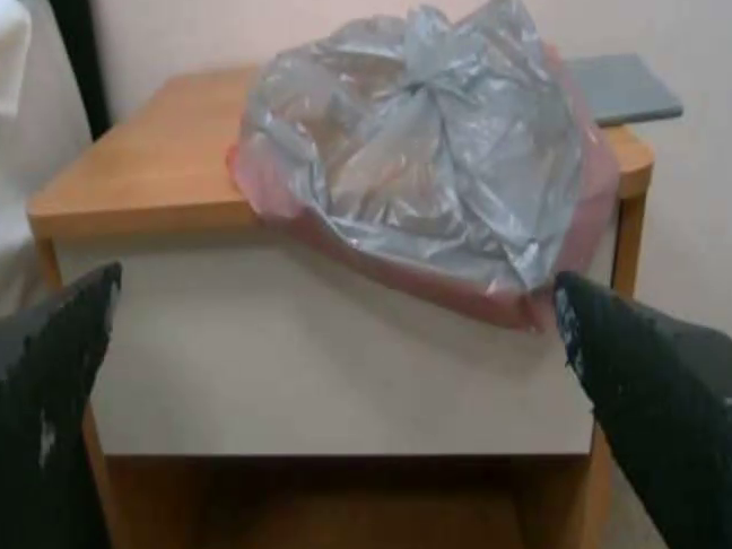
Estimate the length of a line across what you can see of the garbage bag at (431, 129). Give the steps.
True size ~ 23.0 cm
Endpoints: (284, 53), (608, 221)
Apparent size = sqrt((608 - 284)**2 + (221 - 53)**2) = 365 px
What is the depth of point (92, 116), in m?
0.653
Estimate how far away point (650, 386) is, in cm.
8.8
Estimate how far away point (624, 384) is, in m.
0.094
